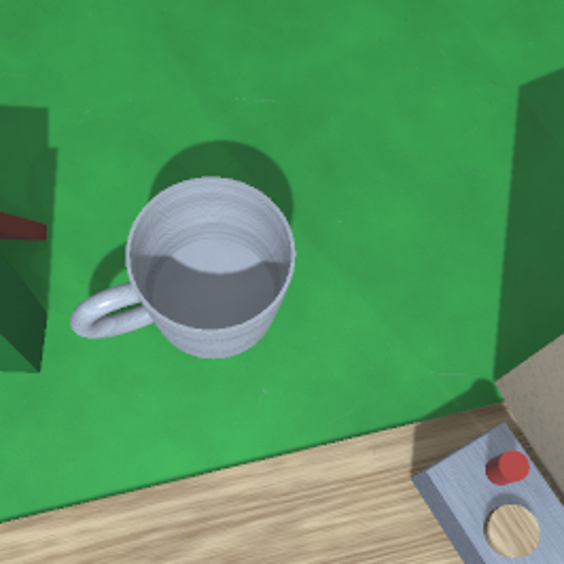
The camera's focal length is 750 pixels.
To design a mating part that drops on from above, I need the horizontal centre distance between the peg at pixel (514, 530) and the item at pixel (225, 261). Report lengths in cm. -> 17
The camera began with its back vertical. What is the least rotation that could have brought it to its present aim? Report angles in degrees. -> 69
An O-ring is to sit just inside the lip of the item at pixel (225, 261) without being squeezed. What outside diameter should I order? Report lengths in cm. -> 7
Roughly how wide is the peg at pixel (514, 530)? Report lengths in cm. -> 2
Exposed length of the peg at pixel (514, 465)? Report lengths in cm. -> 2
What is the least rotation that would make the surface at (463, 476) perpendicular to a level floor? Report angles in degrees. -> 90
